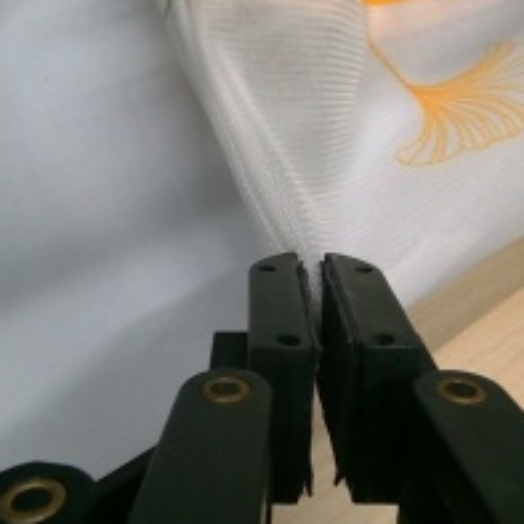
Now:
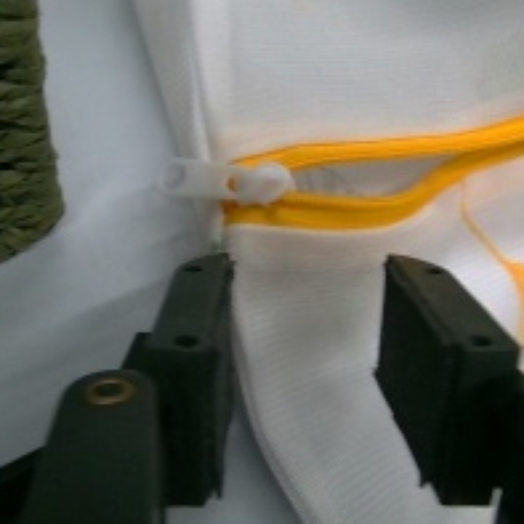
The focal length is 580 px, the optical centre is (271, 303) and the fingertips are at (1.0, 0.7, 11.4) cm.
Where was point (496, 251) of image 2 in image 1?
[395, 72]
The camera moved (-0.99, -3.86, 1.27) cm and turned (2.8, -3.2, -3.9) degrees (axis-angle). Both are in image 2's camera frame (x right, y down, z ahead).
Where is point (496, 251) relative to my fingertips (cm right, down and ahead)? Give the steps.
In image 1: (395, 72)
Lens distortion: small
Corrected for the turn = (395, 72) rotated by (-2.8, 3.2, 3.9) degrees = (441, 111)
Parallax in y = 111 - 251 = -140 px
Pixels from centre = 111 - 303 = -192 px
Depth = (focal length × move down - pixels from centre × move ahead) / parallax = (580 × (-3.86) - (-192) × 1.27) / (-140) = (-2238.8 - (-243.84)) / (-140) = -1994.96 / (-140) = 14.2 cm
Right of the camera = (x - centre x) × depth / focal length = (496 - 271) × 14.2 / 580 = 5.5 cm
Down from the camera = (y - centre y) × depth / focal length = (251 - 303) × 14.2 / 580 = -1.3 cm
Offset = (right, down, depth) - fingertips = (5.5, -1.3, 14.2) - (1.0, 0.7, 11.4) = (4.5, -2.0, 2.8) cm
Between the fingers? no
